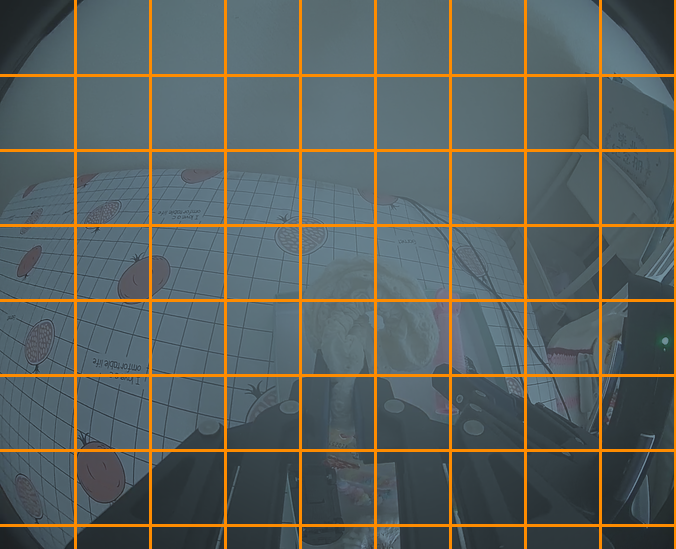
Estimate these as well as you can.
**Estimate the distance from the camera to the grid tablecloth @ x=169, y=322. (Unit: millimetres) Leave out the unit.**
220

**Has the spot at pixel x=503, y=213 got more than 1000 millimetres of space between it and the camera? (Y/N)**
N.

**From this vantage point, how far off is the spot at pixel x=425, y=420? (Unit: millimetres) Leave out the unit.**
70

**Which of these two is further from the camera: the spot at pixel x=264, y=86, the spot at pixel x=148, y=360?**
spot at pixel x=264, y=86

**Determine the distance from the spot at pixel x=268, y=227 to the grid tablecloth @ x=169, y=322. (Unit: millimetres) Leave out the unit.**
165

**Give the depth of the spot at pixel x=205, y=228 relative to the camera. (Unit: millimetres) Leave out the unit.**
290

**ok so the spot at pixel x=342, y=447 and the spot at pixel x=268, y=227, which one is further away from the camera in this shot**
spot at pixel x=268, y=227

